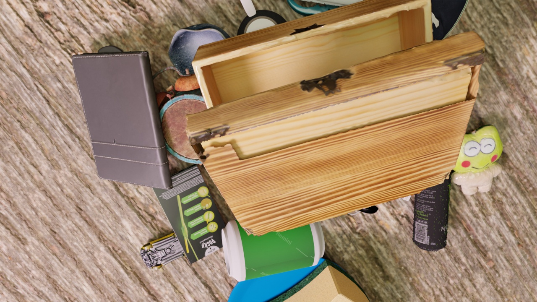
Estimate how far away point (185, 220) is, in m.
0.640
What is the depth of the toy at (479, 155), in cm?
61.8
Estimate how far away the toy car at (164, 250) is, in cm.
67.9
